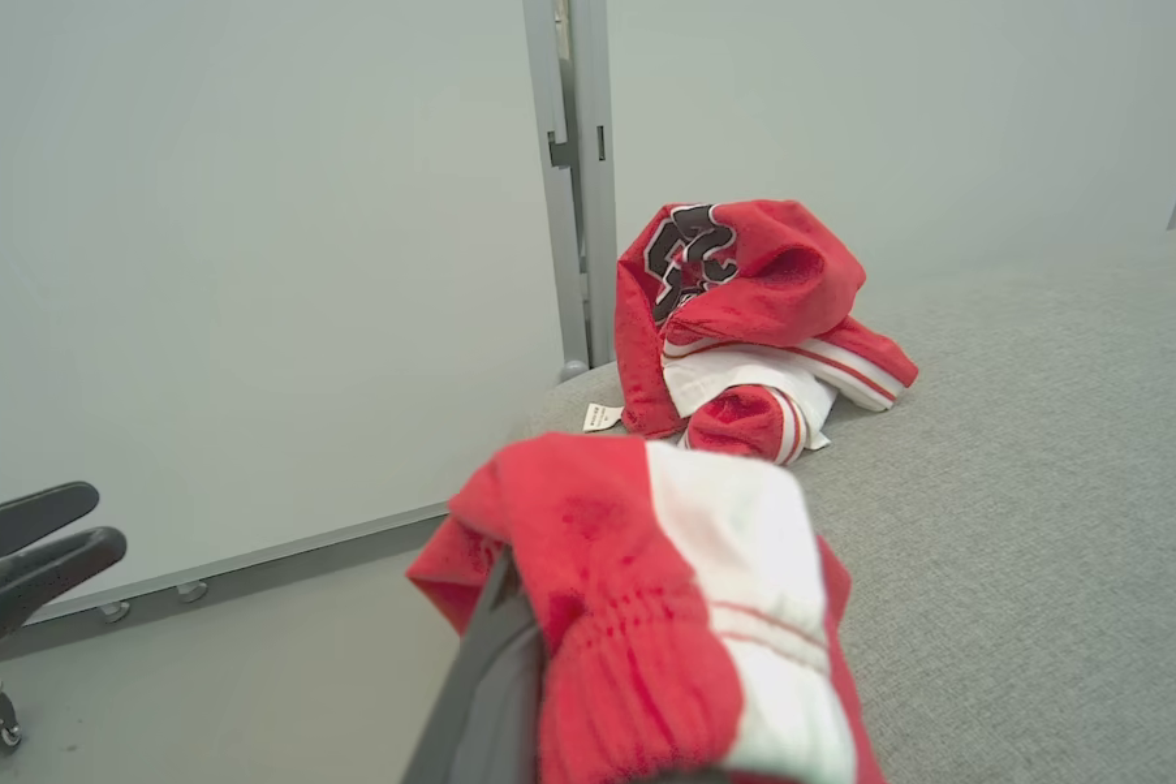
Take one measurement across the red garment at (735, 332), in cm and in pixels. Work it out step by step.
Physical size ≈ 14.6 cm
Opposite edges: (614, 340), (864, 325)
Apparent size = sqrt((864 - 614)^2 + (340 - 325)^2) = 250 px
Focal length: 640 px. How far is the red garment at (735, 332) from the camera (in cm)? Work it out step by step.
Distance from the camera = focal length * physical size / apparent size = 640 * 14.6 / 250 = 37.4 cm
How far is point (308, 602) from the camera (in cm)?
83.8
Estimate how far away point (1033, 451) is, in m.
0.329
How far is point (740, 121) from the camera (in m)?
0.725
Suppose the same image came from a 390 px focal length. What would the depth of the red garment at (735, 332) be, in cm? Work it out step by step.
Distance from the camera = focal length * physical size / apparent size = 390 * 14.6 / 250 = 22.8 cm
